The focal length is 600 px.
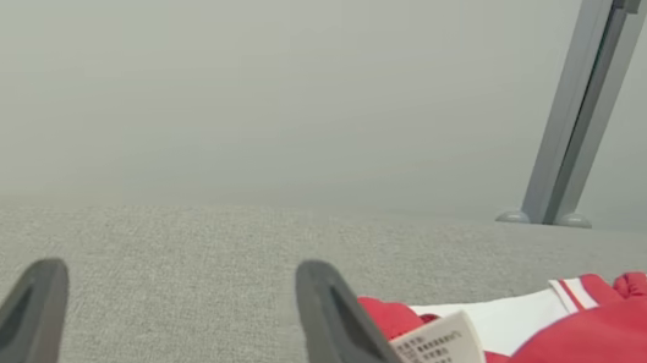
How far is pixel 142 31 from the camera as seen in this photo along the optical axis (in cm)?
67.1

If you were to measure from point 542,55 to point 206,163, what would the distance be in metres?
0.39

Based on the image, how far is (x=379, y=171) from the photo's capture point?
74.4 centimetres

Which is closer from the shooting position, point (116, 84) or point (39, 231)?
point (39, 231)

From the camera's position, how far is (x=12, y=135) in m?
0.72

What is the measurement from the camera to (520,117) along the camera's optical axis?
0.72 m

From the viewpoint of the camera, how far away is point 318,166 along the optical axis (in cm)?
74.1

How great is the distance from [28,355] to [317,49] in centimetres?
63.5

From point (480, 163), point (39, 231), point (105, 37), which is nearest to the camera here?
point (39, 231)

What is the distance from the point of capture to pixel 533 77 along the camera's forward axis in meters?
0.70

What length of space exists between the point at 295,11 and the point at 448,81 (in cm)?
18.3

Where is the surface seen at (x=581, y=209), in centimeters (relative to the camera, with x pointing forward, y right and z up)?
(77.4, 29.6, -3.6)

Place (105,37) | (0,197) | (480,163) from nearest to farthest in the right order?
(0,197), (105,37), (480,163)

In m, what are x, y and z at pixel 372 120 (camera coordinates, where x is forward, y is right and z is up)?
(0.718, 0.052, 0.068)

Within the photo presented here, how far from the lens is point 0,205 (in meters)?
0.41

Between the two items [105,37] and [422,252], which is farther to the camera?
[105,37]

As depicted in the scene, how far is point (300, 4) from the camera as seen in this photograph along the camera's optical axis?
2.185 ft

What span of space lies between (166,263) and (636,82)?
1.897 feet

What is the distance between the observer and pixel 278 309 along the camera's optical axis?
0.31 m

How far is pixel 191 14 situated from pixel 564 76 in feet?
1.33

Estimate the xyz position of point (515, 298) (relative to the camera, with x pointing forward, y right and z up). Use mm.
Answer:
(333, 98, -62)

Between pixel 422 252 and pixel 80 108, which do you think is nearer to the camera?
pixel 422 252

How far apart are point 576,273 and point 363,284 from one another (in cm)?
13.2
